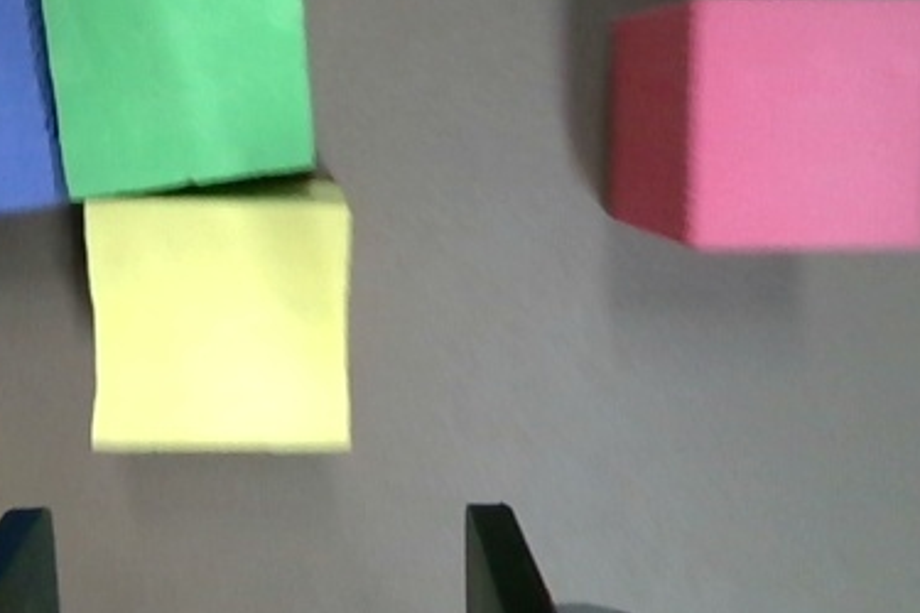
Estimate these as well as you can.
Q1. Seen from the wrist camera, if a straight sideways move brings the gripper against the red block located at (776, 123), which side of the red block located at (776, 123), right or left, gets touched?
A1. Left

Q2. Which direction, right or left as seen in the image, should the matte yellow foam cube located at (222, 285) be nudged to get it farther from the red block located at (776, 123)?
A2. Left

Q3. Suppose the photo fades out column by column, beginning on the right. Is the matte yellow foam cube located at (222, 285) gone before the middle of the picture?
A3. No

